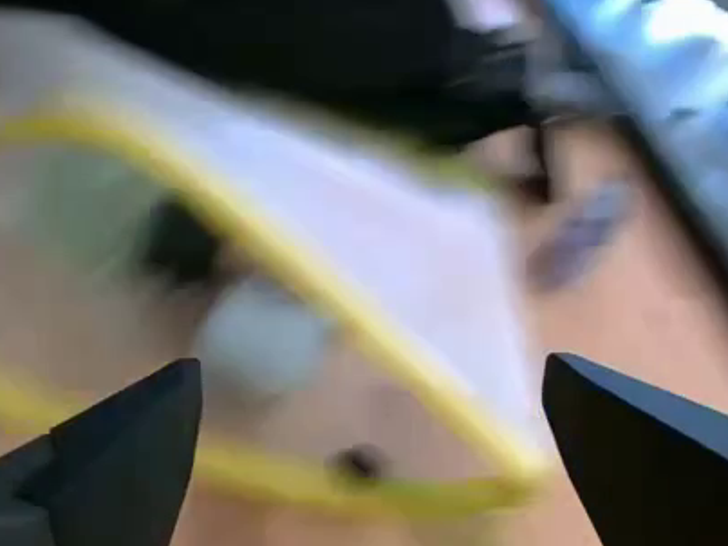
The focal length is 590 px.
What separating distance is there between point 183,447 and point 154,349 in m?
0.157

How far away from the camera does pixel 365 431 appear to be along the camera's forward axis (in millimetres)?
259

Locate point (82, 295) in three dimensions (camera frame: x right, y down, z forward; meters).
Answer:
(-0.117, 0.009, 0.236)

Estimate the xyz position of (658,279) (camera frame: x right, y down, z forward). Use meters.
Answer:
(0.209, 0.005, 0.429)

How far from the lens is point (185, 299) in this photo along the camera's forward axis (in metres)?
0.256

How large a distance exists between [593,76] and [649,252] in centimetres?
17.3

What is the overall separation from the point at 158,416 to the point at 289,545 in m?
0.161

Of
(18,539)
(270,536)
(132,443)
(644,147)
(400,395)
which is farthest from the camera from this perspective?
(644,147)

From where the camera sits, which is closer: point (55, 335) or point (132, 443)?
point (132, 443)

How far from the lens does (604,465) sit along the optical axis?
89mm

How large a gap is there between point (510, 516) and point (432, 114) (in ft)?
0.769

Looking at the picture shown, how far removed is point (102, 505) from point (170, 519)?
25 mm

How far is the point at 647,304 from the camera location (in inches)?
16.00

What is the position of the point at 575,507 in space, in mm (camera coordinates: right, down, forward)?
(102, 113, 287)

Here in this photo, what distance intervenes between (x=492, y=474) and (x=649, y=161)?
1.136ft

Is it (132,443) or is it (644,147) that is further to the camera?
(644,147)

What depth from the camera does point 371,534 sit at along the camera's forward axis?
0.771ft

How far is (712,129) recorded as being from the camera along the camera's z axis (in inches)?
112.73

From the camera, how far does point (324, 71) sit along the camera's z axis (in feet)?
1.087

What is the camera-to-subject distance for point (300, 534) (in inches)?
8.76

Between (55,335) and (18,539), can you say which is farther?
(55,335)

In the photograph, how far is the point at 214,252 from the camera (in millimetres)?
266

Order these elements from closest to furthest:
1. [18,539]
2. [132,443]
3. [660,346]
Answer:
[18,539] < [132,443] < [660,346]
